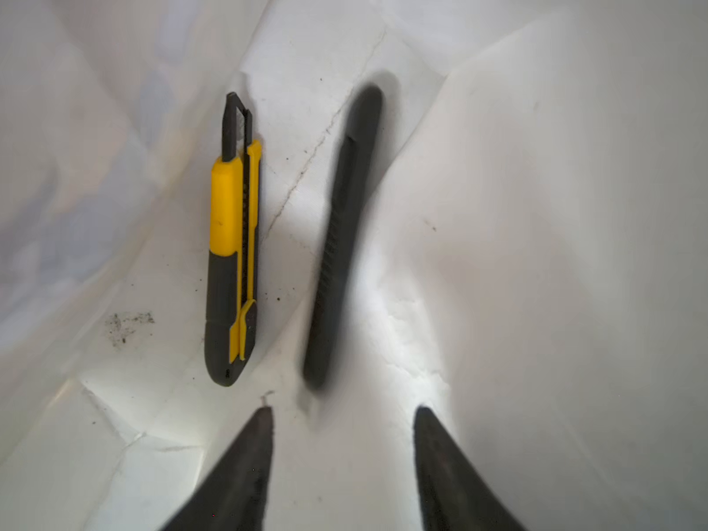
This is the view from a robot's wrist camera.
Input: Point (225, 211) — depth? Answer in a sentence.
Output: Along the camera's viewing axis, point (225, 211) is 14.2 centimeters out.
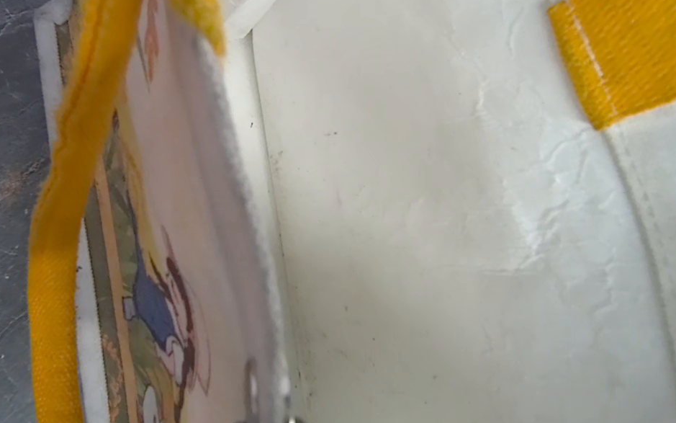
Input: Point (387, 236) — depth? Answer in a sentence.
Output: Along the camera's viewing axis, point (387, 236) is 22.7 centimeters out.
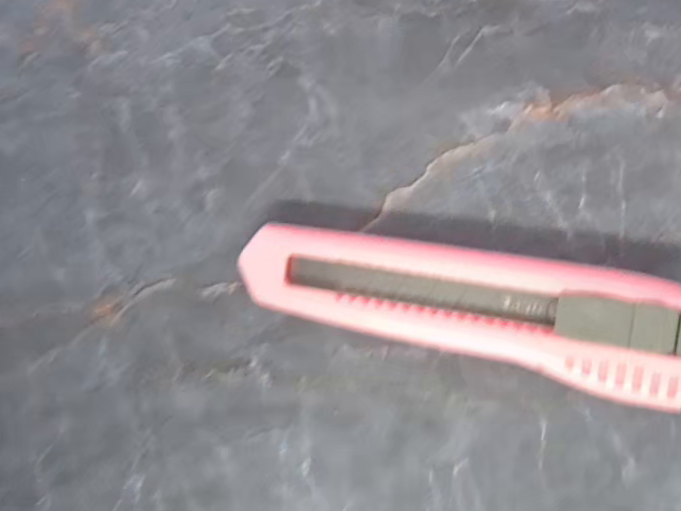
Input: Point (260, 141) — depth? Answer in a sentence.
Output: Along the camera's viewing axis, point (260, 141) is 23.6 centimeters out.
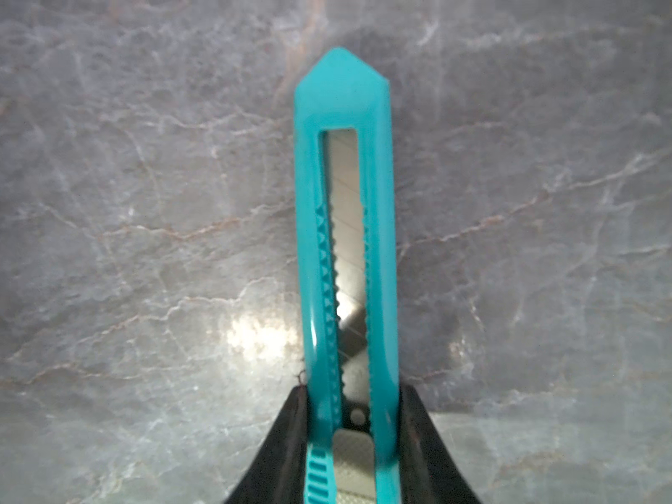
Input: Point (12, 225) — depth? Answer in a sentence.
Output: Along the camera's viewing axis, point (12, 225) is 9.7 centimeters out.
